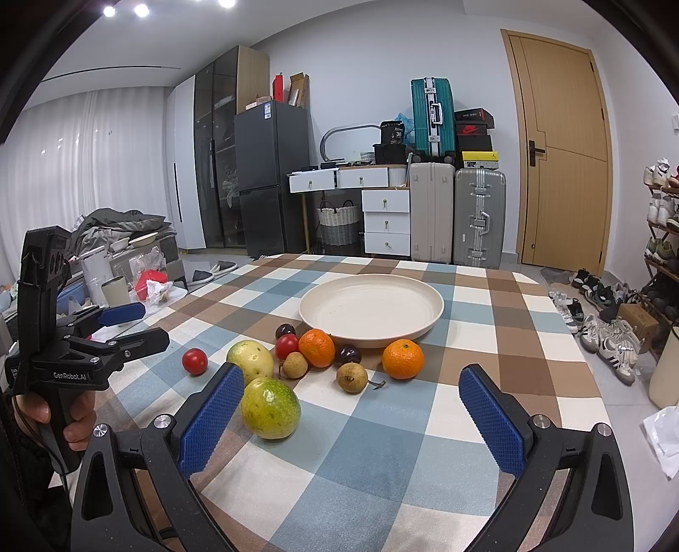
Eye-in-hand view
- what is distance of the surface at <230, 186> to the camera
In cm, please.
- Its depth is about 235.9 cm.
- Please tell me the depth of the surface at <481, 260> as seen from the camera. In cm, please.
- Looks like 162.8 cm.
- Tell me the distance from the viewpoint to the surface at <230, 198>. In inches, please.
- Roughly 95.1 in from the viewpoint.
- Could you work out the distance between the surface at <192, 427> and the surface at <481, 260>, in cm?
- The distance is about 184.5 cm.
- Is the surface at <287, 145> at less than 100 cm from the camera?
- no
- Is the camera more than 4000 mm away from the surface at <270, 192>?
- no
